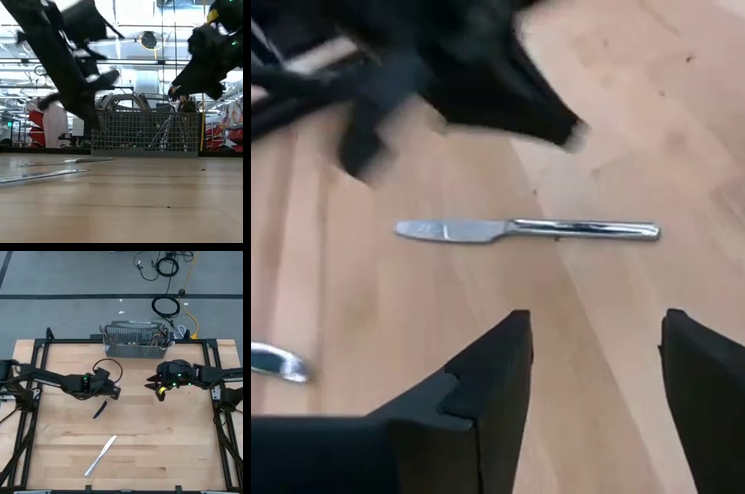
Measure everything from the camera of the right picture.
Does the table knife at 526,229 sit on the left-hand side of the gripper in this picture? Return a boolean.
True
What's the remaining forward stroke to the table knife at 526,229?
Close to 0.214 m.
